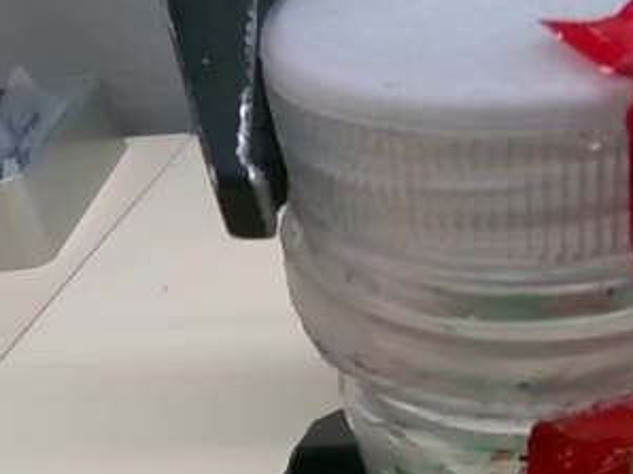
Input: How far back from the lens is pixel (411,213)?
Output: Approx. 5.3 cm.
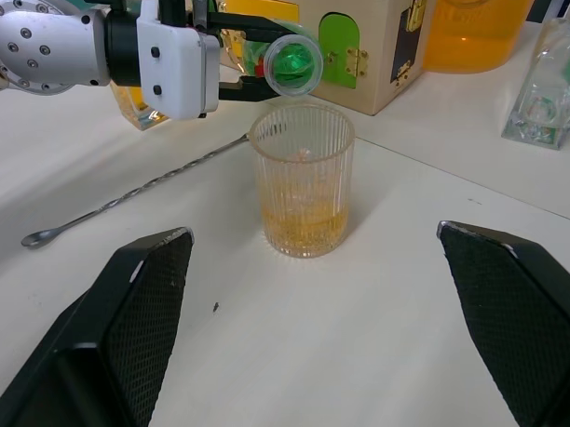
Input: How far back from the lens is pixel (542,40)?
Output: Approx. 32.1 cm.
